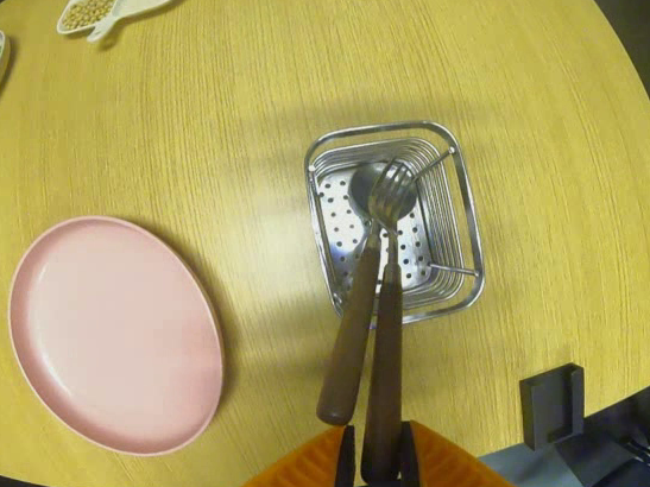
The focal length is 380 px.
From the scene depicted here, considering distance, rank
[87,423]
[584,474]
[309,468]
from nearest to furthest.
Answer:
[309,468] → [87,423] → [584,474]

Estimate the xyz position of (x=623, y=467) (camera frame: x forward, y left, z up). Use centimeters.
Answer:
(67.3, -86.4, -76.7)

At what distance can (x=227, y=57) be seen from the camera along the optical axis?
0.28 metres

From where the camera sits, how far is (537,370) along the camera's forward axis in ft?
0.86

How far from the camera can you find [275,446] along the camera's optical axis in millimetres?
261

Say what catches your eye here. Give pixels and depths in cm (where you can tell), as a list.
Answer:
- fork (386,334)
- wire cutlery holder (396,221)
- pink plate (117,334): 25.8 cm

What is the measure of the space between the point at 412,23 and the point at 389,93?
94mm

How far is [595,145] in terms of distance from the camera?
0.27 meters

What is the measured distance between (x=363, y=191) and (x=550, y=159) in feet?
0.55

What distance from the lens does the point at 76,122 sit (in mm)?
274

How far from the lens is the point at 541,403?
244mm

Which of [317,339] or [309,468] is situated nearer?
[309,468]

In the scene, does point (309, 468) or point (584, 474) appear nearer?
point (309, 468)

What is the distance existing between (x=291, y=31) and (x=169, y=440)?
1.286 ft

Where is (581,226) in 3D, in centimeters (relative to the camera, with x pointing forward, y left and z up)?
(26.6, -21.1, 2.0)

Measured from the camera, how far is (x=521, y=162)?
27.1 centimetres

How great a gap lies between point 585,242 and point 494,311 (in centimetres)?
10.7

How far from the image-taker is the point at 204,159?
0.27 meters
